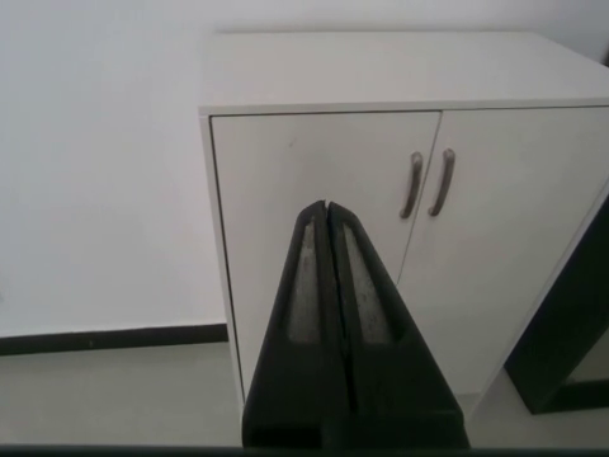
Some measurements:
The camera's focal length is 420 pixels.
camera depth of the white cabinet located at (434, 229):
20 inches.
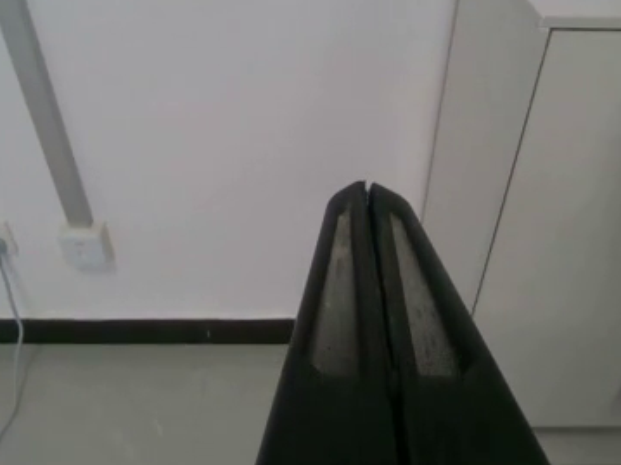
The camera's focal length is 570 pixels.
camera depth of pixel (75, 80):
28 inches.
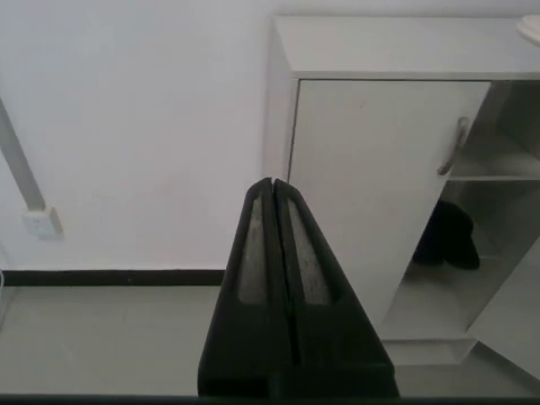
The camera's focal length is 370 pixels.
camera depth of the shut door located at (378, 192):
21 inches.
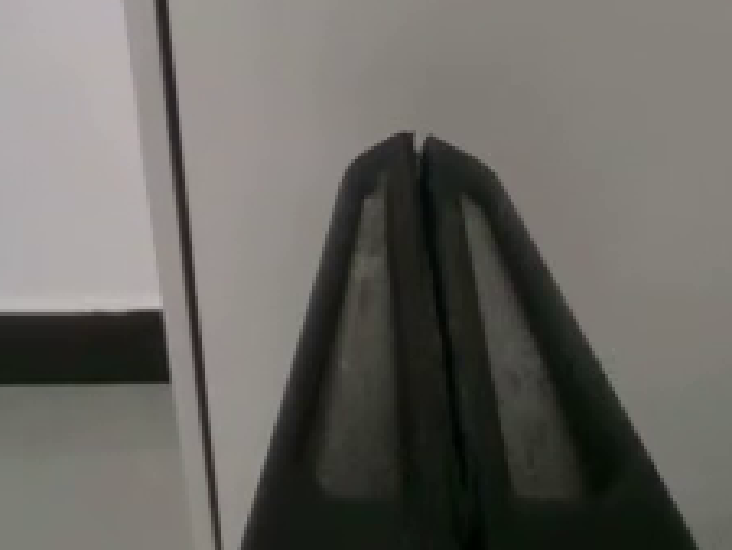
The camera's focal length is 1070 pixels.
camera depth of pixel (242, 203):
13 inches.
